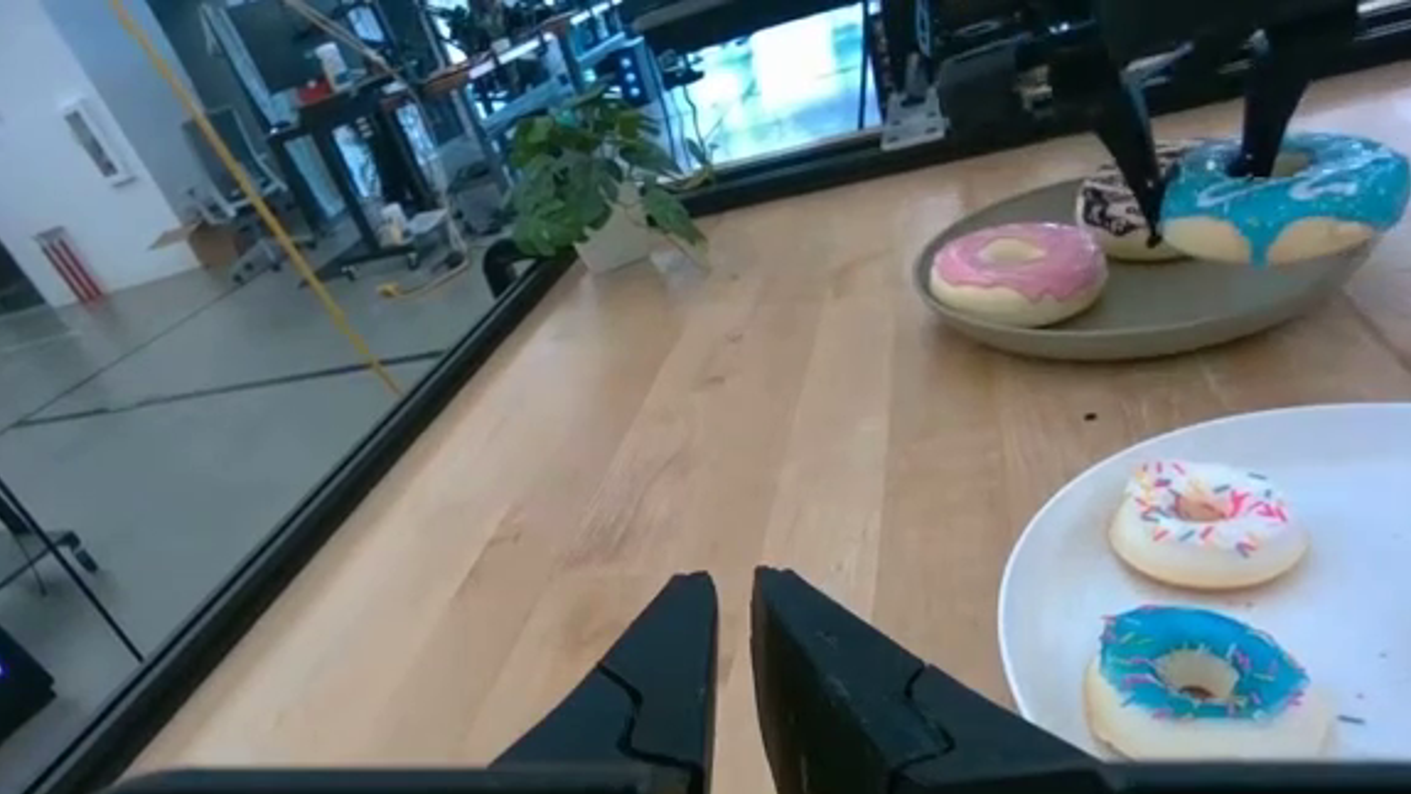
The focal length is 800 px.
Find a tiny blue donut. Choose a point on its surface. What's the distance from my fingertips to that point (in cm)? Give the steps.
Where the fingertips would meet: pixel (724, 590), depth ≈ 11.0 cm
Tiny blue donut: pixel (1296, 217), depth ≈ 31.0 cm
Forward = object depth - fingertip depth = 31.0 - 11.0 = 20.0 cm
Right of the fingertips ≈ 24.5 cm
Down from the fingertips ≈ -11.1 cm
Distance = sqrt(forward^2 + right^2 + down^2) = sqrt(20.0^2 + 24.5^2 + (-11.1)^2) = 33.5 cm
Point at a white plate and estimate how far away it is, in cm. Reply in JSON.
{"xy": [1340, 453], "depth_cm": 26.8}
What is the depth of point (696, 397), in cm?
46.5
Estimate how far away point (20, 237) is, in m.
4.617
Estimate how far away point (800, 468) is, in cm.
37.6
